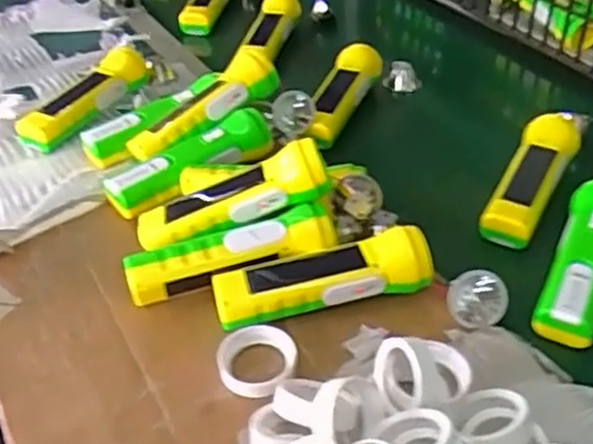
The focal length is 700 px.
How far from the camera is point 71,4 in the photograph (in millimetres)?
846

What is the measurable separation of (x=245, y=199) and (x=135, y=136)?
165 millimetres

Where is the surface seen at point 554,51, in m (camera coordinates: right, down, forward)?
(0.286, -0.188, 0.765)

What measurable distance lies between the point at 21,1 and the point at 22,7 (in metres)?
0.021

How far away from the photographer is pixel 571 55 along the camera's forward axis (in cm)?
75.0

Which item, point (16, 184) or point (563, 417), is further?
point (16, 184)

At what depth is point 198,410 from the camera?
47.4 centimetres

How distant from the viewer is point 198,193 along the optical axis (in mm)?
583

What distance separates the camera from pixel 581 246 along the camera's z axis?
526 mm

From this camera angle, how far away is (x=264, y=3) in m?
0.809

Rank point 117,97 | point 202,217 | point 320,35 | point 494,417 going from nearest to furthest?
point 494,417
point 202,217
point 117,97
point 320,35

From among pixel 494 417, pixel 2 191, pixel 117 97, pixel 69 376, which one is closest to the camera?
pixel 494 417

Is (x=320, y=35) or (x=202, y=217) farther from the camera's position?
(x=320, y=35)

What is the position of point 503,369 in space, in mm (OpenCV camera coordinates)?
(144, 102, 486)

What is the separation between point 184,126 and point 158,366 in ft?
0.767

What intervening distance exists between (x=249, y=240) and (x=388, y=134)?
54.7cm

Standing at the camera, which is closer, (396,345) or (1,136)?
(396,345)

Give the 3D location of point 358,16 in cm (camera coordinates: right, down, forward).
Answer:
(9.4, -31.2, 105.4)

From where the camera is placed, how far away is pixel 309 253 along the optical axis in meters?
0.535

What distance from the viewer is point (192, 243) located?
0.539 metres

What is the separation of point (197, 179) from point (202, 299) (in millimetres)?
108

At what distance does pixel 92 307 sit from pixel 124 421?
0.384ft

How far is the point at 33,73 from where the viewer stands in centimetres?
76.3
